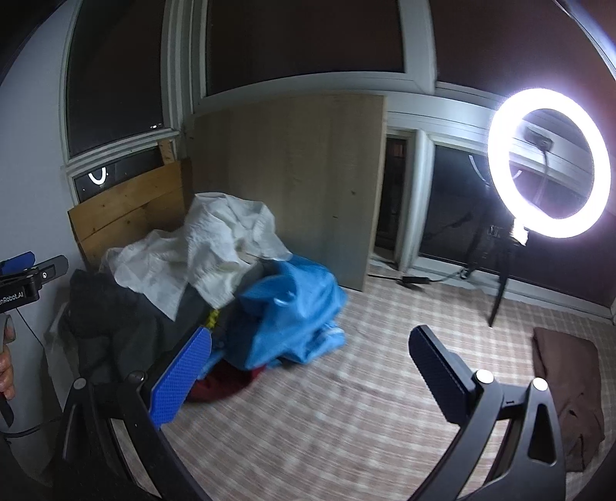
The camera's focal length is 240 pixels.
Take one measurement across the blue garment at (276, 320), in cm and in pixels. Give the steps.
Physical size ≈ 17.4 cm
Opposite edges: (275, 365), (278, 260)
Apparent size = √((278 - 275)² + (365 - 260)²) = 105 px
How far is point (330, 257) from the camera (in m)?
0.516
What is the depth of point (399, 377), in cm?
31.8
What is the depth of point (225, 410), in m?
0.283
